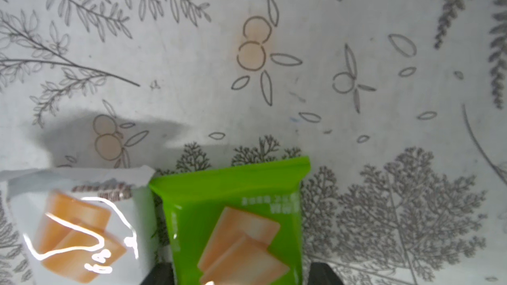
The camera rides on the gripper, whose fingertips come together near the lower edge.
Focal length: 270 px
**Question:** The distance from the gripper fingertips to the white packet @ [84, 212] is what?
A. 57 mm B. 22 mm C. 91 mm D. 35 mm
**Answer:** A. 57 mm

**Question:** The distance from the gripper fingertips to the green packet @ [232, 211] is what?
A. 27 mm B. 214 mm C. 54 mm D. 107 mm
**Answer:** A. 27 mm

